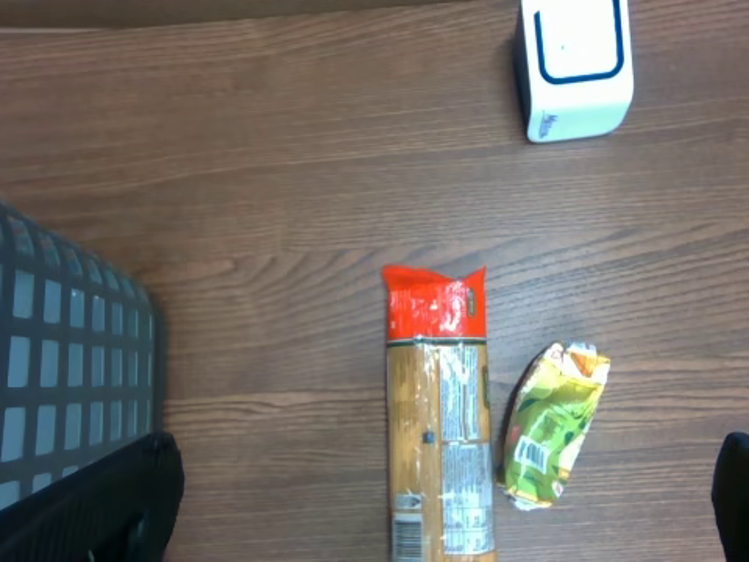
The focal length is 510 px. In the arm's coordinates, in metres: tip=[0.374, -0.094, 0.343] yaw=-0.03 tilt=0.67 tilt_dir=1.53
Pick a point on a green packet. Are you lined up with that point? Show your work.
Green packet: pixel (564, 381)
Spot straight below the gripper: (432, 410)
Gap right in the picture ≈ 0.104 m
Gap up in the picture ≈ 0.023 m
Picture right, in the arm's axes = (cos(yaw), sin(yaw)) = (cos(-0.03), sin(-0.03)) = (1.000, -0.030)
Picture up, in the arm's axes = (-sin(yaw), cos(yaw)) = (0.030, 1.000)
Move = gap right × picture right + gap up × picture up = 0.104 × (1.000, -0.030) + 0.023 × (0.030, 1.000) = (0.105, 0.020) m
Goal = tip + move = (0.374, -0.094) + (0.105, 0.020) = (0.479, -0.074) m
Distance to move = √(0.105² + 0.020²) = 0.107 m
Lined up (within 0.02 m)? 0.107 ≥ 0.02, so no
